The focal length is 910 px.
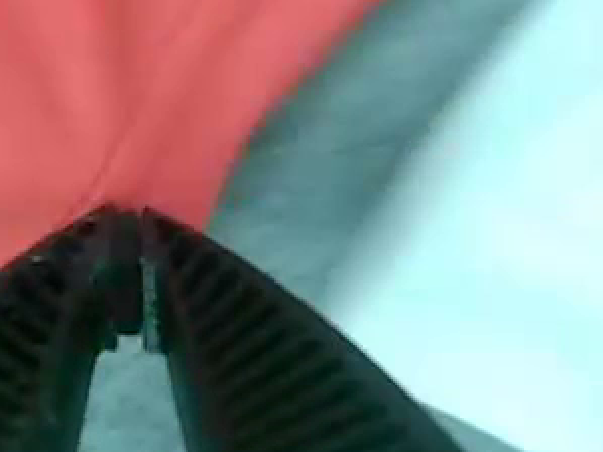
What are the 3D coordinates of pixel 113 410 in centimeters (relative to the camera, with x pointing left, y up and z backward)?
(3.7, -3.6, -18.2)

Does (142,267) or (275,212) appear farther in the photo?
(275,212)

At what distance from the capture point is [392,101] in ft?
0.500

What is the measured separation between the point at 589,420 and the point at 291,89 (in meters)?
0.073

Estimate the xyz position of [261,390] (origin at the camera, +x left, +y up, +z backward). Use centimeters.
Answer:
(0.4, -1.8, -10.1)

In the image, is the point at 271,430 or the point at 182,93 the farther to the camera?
the point at 182,93

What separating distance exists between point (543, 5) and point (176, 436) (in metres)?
0.107

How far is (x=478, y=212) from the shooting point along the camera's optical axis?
14.8 cm

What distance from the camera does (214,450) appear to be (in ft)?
0.310

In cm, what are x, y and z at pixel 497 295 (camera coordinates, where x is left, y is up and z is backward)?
(-3.0, -1.1, -15.2)

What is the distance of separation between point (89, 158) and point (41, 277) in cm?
3.1

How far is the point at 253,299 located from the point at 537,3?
68 millimetres

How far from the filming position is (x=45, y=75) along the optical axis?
0.137m

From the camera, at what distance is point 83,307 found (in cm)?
11.3

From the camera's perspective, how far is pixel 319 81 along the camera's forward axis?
0.149 m

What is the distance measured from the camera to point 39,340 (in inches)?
4.13

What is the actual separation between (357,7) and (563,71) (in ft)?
0.106

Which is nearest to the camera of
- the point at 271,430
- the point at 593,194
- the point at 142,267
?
the point at 271,430

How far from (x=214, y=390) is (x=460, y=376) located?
6.4 cm

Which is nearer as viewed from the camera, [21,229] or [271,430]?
[271,430]

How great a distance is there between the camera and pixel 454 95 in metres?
0.153

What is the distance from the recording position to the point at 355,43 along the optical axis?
0.479ft

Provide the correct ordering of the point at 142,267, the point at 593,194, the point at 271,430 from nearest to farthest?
the point at 271,430
the point at 142,267
the point at 593,194
